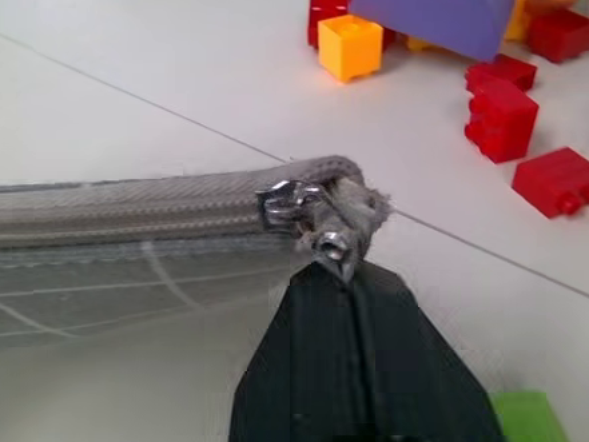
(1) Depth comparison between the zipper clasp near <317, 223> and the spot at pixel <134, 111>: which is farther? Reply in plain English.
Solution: Measured from the camera, the farther of the zipper clasp near <317, 223> and the spot at pixel <134, 111> is the spot at pixel <134, 111>.
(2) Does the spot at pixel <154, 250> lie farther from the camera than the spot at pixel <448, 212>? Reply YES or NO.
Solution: NO.
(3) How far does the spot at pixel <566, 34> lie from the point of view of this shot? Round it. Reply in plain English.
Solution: The picture puts the spot at pixel <566, 34> at a depth of 0.34 m.
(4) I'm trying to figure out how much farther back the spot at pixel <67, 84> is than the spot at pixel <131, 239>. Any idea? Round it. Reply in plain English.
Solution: From the viewpoint, the spot at pixel <67, 84> is farther than the spot at pixel <131, 239> by approximately 0.30 m.
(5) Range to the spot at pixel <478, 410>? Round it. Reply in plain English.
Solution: Seen from the camera, the spot at pixel <478, 410> lies at a depth of 0.06 m.
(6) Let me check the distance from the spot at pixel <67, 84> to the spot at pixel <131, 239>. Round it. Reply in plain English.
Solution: The distance from the spot at pixel <67, 84> to the spot at pixel <131, 239> is 0.34 m.
